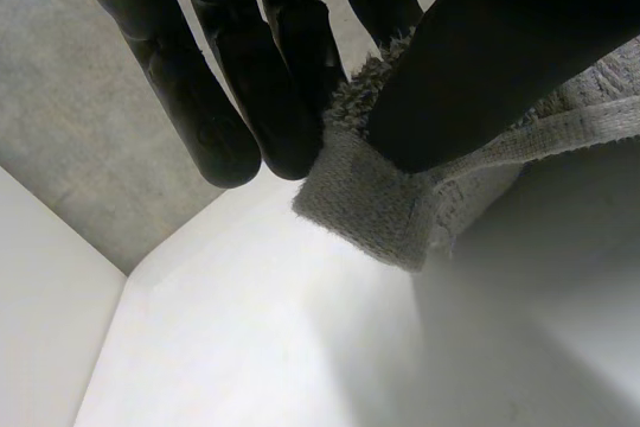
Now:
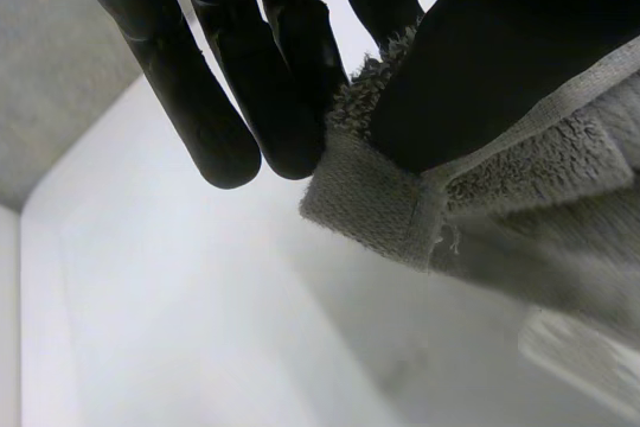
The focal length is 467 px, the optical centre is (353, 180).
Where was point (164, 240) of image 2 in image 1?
[230, 310]
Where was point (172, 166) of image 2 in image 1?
[257, 244]
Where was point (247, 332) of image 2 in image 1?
[274, 411]
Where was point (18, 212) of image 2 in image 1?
[126, 276]
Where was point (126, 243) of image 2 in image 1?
[198, 310]
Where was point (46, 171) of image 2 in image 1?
[159, 242]
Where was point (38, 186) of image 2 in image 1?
[149, 255]
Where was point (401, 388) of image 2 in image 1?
out of view
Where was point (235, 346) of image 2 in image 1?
[259, 425]
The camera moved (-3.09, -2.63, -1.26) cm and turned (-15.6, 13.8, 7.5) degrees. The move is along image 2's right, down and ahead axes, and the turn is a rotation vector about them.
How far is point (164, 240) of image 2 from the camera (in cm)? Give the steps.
In image 1: (230, 310)
Lens distortion: small
Corrected for the turn = (230, 310) rotated by (15.6, -13.8, -7.5) degrees = (119, 208)
Shift in x = 119 - 164 = -45 px
Pixels from centre = 119 - 353 = -234 px
Depth = (focal length × move right - pixels from centre × move ahead) / shift = (467 × (-3.09) - (-234) × (-1.26)) / (-45) = (-1443.03 - 294.84) / (-45) = -1737.87 / (-45) = 38.6 cm
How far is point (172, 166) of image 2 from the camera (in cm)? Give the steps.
In image 1: (257, 244)
Lens distortion: small
Corrected for the turn = (257, 244) rotated by (15.6, -13.8, -7.5) degrees = (133, 137)
Shift in x = 133 - 172 = -39 px
Pixels from centre = 133 - 353 = -220 px
Depth = (focal length × move right - pixels from centre × move ahead) / shift = (467 × (-3.09) - (-220) × (-1.26)) / (-39) = (-1443.03 - 277.2) / (-39) = -1720.23 / (-39) = 44.1 cm
